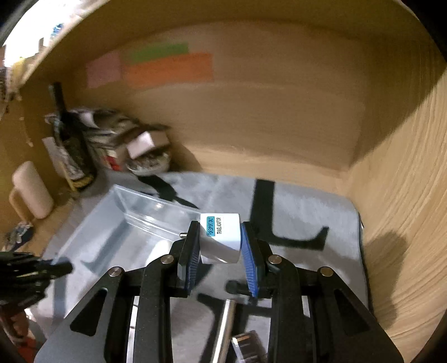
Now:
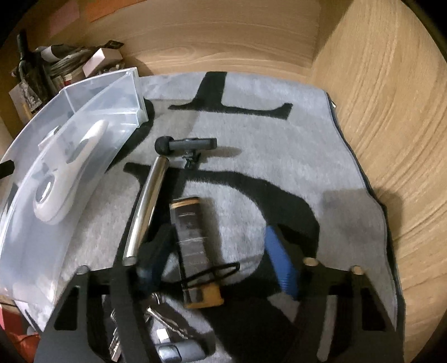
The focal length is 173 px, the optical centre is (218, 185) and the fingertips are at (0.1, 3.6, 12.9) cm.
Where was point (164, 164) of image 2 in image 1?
[234, 306]
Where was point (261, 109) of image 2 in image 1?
[304, 240]
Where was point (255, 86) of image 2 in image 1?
[300, 207]
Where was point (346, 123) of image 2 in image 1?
[368, 248]
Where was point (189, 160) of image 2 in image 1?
[250, 299]
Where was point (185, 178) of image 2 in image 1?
[247, 314]
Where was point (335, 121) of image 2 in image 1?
[360, 245]
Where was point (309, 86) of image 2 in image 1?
[345, 203]
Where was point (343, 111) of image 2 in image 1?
[369, 237]
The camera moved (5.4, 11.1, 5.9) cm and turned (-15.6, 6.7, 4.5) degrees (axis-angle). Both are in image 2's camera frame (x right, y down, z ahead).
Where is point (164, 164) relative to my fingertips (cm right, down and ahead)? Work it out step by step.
Match in image 1: (234, 306)
Lens distortion: too large to triangulate
Depth ≈ 14.8 cm
Right of the camera ≈ -4.8 cm
Down from the camera ≈ -1.8 cm
From the fingertips = (right, down, depth) − fingertips = (-4.8, -1.8, 14.8) − (0.1, 3.6, 12.9) = (-4.9, -5.4, 1.9) cm
Is that point where the fingertips would close? no
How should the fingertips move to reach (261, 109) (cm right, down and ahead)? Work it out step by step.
Match in image 1: (304, 240)
Lens distortion: too large to triangulate
Depth ≈ 21.6 cm
Right of the camera ≈ 5.9 cm
Down from the camera ≈ -10.4 cm
From the fingertips = (right, down, depth) − fingertips = (5.9, -10.4, 21.6) − (0.1, 3.6, 12.9) = (5.8, -14.0, 8.7) cm
Is that point where the fingertips would close? no
